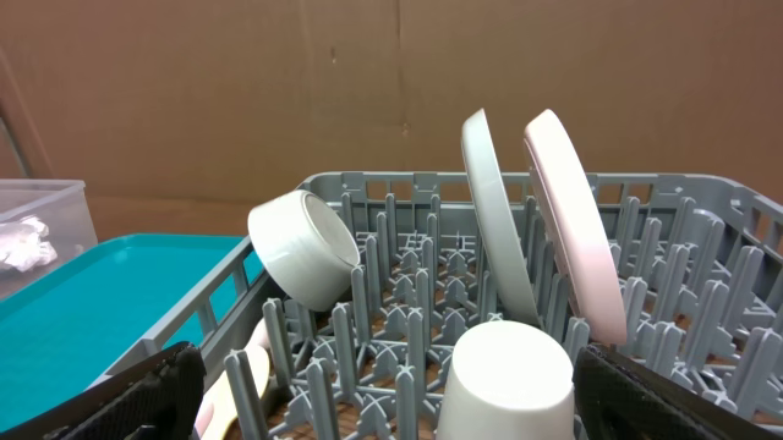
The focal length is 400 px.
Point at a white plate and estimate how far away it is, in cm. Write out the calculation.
Position in the image: (487, 190)
Opposite edges: (479, 226), (511, 217)
Span in the image = √((511 - 479)² + (226 - 217)²) = 33 px
Physical span ≈ 2.1 cm
Depth = focal length · physical span / span in the image = 400 · 2.1 / 33 = 25.5 cm
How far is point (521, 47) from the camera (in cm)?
51.7
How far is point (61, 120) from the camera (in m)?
0.79
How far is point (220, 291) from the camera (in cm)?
45.9
